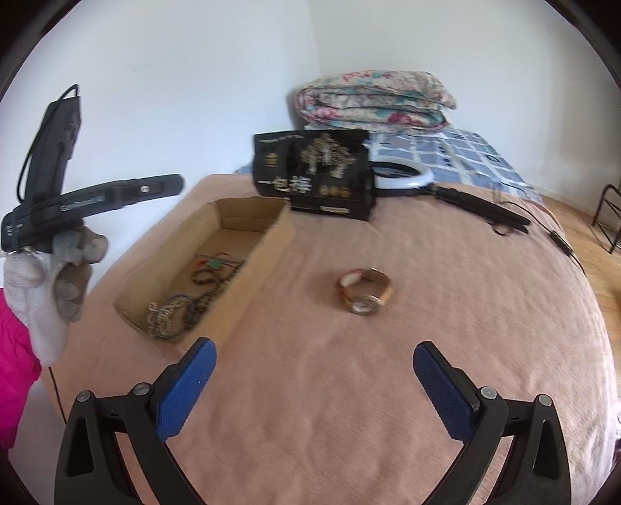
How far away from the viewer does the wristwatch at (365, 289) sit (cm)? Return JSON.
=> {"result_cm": 27.4}
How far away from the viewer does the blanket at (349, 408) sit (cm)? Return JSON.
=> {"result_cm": 18.4}
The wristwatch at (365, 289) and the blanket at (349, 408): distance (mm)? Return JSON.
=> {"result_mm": 137}
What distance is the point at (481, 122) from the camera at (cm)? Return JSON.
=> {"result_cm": 99.8}
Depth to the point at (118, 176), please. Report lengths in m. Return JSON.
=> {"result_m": 0.396}
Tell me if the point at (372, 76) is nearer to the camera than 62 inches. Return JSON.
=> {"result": true}
